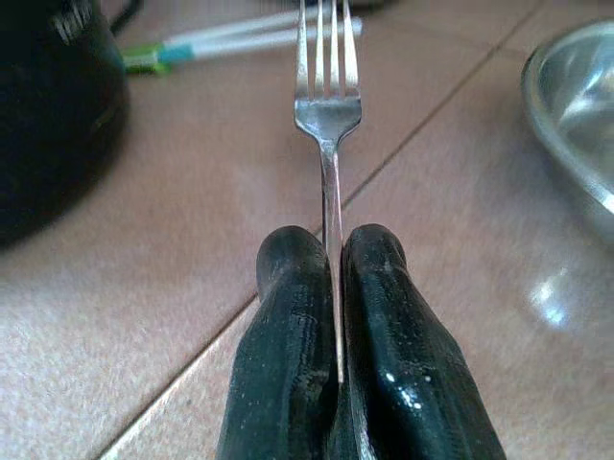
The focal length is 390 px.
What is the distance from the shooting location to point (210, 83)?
0.669 ft

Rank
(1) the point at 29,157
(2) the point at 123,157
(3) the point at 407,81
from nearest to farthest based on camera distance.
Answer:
(1) the point at 29,157 → (2) the point at 123,157 → (3) the point at 407,81

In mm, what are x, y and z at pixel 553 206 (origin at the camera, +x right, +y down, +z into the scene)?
(87, -7, 136)

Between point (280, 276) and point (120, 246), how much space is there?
0.086 metres

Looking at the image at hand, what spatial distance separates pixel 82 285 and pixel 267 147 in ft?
0.289

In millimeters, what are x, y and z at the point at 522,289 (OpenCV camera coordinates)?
(65, 19, 117)

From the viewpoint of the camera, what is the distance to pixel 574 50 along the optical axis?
15.0cm

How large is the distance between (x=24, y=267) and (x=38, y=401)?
0.170ft

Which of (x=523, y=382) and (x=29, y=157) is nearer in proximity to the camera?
(x=523, y=382)

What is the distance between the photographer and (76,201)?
0.153 m

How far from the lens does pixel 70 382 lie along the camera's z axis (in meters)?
0.107

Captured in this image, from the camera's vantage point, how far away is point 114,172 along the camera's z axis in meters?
0.163

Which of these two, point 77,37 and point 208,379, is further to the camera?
point 77,37

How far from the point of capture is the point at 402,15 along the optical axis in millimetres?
247

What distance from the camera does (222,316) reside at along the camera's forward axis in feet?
0.386

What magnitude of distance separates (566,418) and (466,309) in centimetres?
3.5

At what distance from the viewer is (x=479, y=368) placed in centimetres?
10.3

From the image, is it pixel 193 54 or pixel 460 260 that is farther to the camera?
pixel 193 54

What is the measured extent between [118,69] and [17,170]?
0.058 m

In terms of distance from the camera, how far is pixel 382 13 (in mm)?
249

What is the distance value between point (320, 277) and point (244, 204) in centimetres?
7.9

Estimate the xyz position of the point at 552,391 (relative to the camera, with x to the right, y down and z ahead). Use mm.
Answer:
(63, 42, 98)

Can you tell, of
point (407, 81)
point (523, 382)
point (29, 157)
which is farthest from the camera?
point (407, 81)
